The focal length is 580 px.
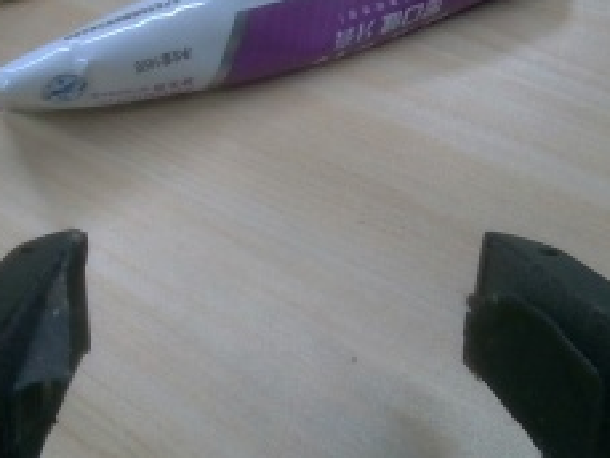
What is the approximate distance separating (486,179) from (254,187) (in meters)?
0.063

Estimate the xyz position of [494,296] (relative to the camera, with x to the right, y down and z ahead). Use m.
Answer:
(0.026, 0.010, 0.086)

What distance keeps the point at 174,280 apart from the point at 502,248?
0.281 ft

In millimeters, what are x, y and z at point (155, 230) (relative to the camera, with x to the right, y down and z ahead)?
(-40, 0, 153)

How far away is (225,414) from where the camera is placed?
128mm

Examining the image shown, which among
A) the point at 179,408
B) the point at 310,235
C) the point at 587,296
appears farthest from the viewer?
the point at 310,235

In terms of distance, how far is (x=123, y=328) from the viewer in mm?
138

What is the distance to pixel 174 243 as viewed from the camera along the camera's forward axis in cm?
15.1

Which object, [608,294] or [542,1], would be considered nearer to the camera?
[608,294]

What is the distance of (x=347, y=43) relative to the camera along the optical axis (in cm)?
17.9

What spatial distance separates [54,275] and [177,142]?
94 mm

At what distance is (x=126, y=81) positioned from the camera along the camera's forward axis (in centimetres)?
15.6

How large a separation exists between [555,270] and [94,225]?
0.382 feet

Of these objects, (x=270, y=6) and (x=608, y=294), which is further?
(x=270, y=6)

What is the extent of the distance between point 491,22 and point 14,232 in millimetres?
163

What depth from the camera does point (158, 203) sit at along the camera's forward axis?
0.516ft

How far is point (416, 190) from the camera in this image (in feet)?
0.531

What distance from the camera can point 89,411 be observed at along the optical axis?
0.416 feet

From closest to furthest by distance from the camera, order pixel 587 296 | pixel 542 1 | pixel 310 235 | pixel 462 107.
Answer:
pixel 587 296 → pixel 310 235 → pixel 462 107 → pixel 542 1

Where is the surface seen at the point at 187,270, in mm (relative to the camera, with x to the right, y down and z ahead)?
(-30, 11, 147)

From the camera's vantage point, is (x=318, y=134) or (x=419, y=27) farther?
(x=419, y=27)

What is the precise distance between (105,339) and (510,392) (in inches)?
3.60

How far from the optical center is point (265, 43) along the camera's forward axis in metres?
0.166
